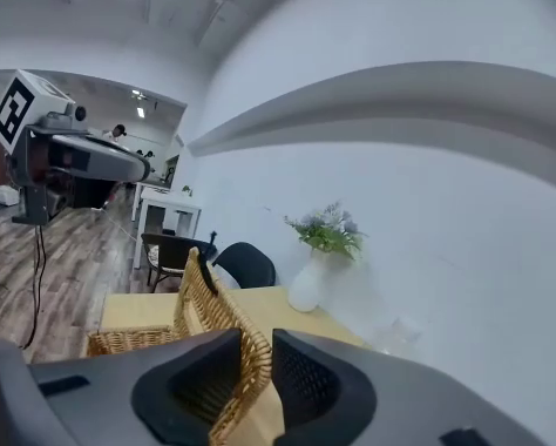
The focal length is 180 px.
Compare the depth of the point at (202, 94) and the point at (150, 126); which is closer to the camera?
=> point at (202, 94)
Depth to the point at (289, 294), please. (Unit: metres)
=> 0.54
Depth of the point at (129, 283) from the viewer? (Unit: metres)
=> 1.18
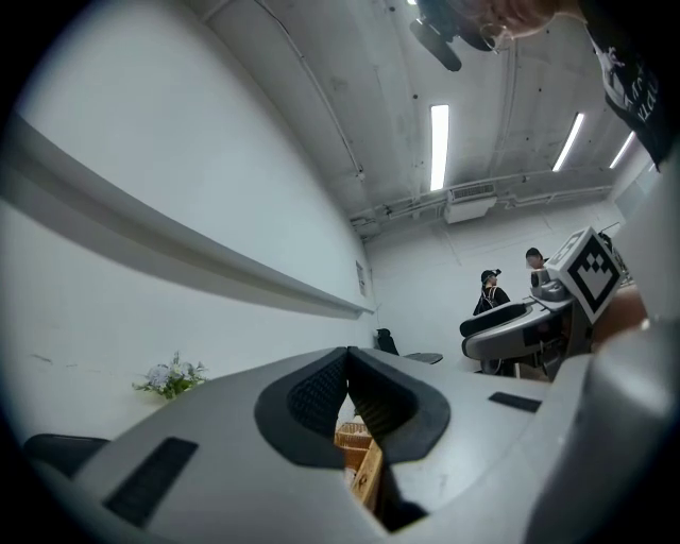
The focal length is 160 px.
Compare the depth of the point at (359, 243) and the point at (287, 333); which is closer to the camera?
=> point at (287, 333)
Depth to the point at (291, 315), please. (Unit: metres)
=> 1.07
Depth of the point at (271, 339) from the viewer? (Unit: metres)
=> 0.84
